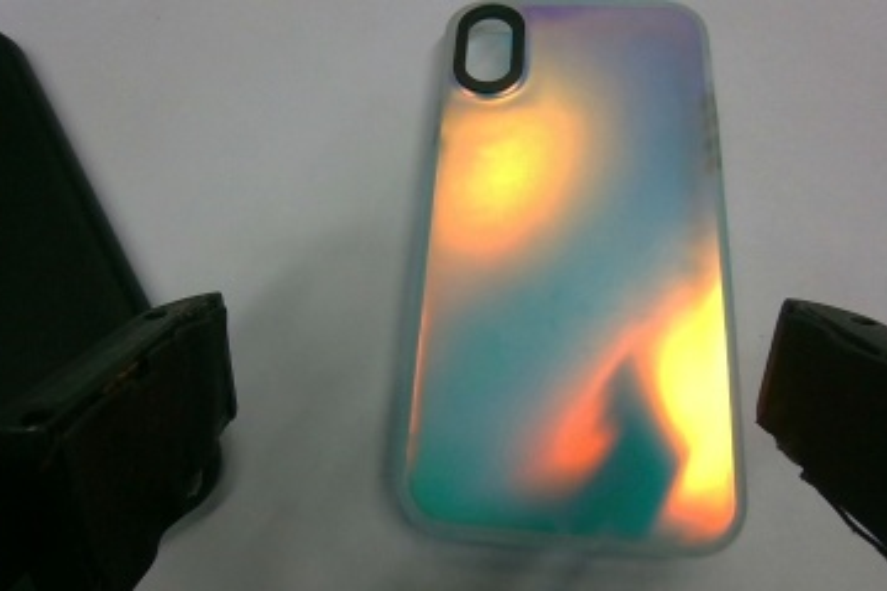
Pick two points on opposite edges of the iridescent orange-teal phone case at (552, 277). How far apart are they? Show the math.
Real size ≈ 8.2 cm
Edge pixels: (407, 277), (730, 277)
Apparent size = 730 − 407 = 323 px
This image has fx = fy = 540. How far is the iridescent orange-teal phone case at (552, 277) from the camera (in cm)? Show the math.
Depth = focal length × real size ÷ apparent size = 540 × 8.2 ÷ 323 = 13.7 cm
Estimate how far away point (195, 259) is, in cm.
14.4
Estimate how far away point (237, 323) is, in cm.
13.8
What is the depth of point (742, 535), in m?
0.117
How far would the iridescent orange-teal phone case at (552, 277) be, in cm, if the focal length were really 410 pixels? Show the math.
Depth = focal length × real size ÷ apparent size = 410 × 8.2 ÷ 323 = 10.4 cm
